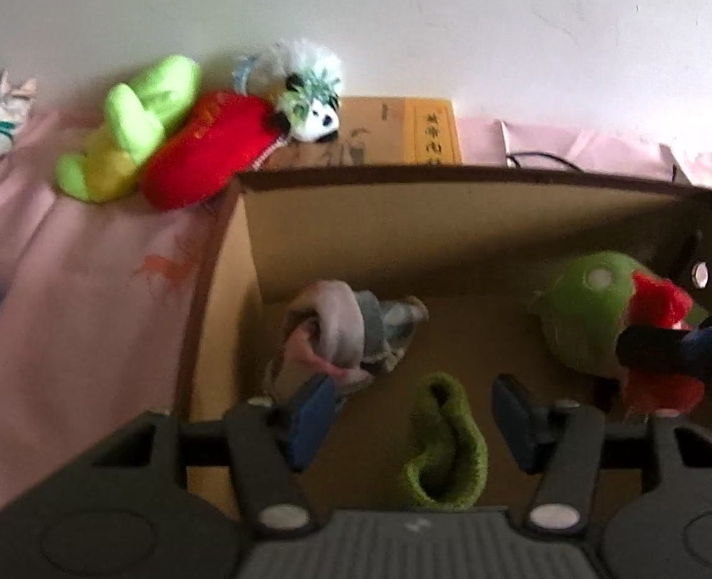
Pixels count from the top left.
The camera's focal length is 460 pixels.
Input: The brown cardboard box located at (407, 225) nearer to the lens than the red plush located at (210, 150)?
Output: Yes
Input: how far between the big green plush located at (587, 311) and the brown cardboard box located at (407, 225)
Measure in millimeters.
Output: 117 mm
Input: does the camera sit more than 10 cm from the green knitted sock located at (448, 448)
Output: Yes
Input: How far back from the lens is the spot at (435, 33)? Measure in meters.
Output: 0.427 m
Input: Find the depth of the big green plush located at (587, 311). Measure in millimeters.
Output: 240 mm
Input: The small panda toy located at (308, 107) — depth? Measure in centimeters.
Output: 41.2 cm
